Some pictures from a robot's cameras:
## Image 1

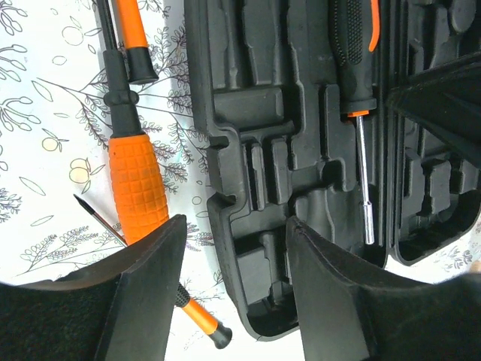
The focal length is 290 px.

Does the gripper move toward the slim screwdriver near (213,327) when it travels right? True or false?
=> false
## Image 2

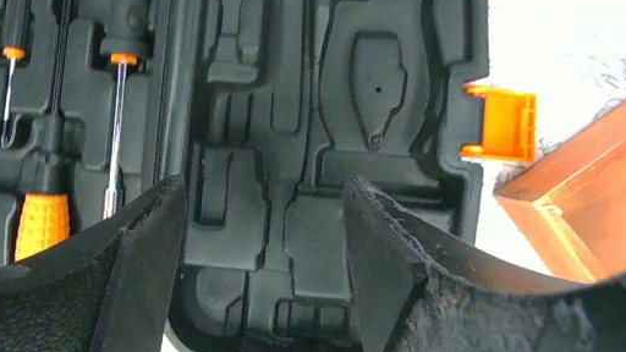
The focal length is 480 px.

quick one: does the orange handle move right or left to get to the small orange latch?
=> right
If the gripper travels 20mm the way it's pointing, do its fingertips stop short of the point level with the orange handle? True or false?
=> true
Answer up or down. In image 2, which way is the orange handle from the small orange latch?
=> down
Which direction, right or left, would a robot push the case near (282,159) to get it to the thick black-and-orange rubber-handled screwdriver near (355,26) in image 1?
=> right
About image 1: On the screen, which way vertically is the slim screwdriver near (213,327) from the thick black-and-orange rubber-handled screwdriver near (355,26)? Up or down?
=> down
